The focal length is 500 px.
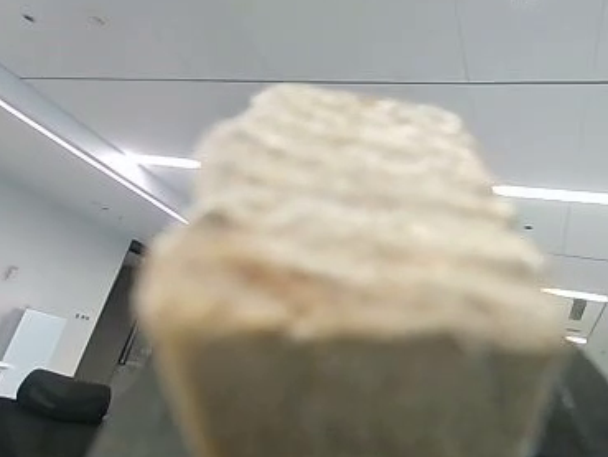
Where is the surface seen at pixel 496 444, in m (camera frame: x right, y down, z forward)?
(0.020, 0.023, 0.052)

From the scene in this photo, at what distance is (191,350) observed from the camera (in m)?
0.05

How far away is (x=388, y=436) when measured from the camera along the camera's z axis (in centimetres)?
5.1

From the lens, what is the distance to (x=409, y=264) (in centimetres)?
4.8

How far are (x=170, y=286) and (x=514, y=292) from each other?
1.35 inches

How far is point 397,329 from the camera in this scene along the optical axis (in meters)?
0.04

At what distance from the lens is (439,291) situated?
47 millimetres

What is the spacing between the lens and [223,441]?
5.3 cm

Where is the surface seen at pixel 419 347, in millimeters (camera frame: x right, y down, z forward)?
(11, 11, 46)

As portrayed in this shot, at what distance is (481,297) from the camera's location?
48 millimetres

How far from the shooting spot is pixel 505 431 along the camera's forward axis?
51 mm

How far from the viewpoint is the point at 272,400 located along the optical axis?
49mm

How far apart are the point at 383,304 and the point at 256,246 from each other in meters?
0.01

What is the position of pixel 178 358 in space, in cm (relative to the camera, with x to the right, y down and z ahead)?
(-1.2, 1.2, 4.8)
